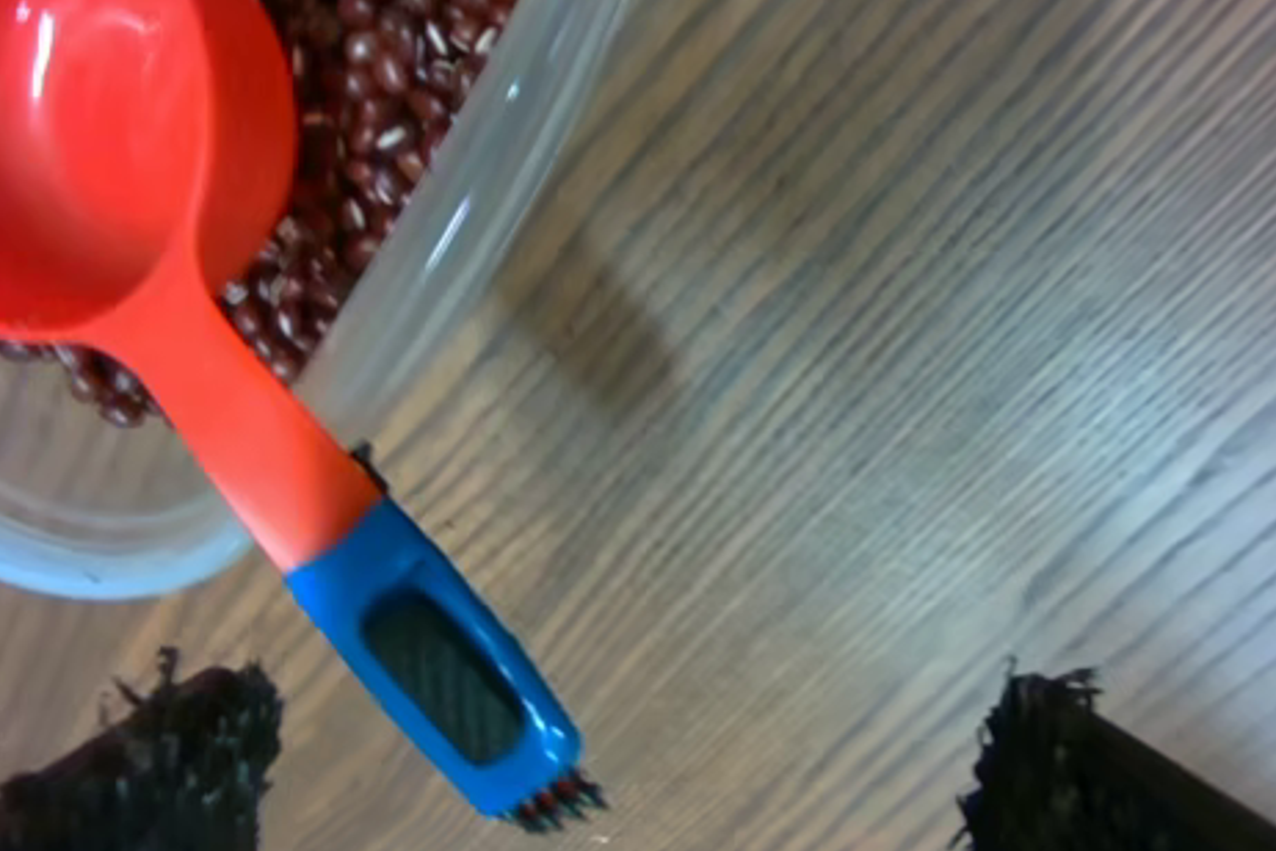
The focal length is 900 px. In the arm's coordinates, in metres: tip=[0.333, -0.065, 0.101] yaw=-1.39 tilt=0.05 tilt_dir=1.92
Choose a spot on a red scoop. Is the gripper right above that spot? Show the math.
Red scoop: pixel (59, 75)
Going straight down, the gripper lands at: (669, 334)
Error right in the image ≈ -0.096 m
Error up in the image ≈ 0.056 m
Image right, in the arm's axes = (cos(yaw), sin(yaw)) = (cos(-1.39), sin(-1.39)) = (0.180, -0.984)
Image up, in the arm's axes = (-sin(yaw), cos(yaw)) = (0.984, 0.180)
Move = error right × image right + error up × image up = -0.096 × (0.180, -0.984) + 0.056 × (0.984, 0.180) = (0.038, 0.105) m
Target = tip + move = (0.333, -0.065) + (0.038, 0.105) = (0.371, 0.040) m
Length of the move = √(0.038² + 0.105²) = 0.112 m
Lined up (within 0.02 m)? 0.112 ≥ 0.02, so no
